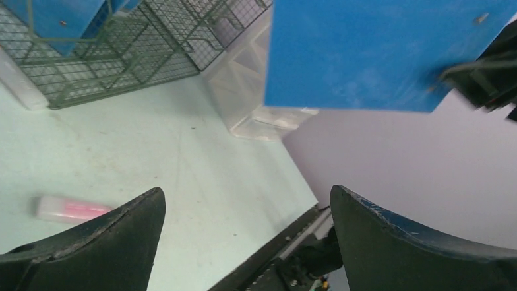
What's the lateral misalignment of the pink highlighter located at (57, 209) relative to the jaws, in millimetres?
Should be 184 mm to the left.

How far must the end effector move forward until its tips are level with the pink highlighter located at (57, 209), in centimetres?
5.4 cm.

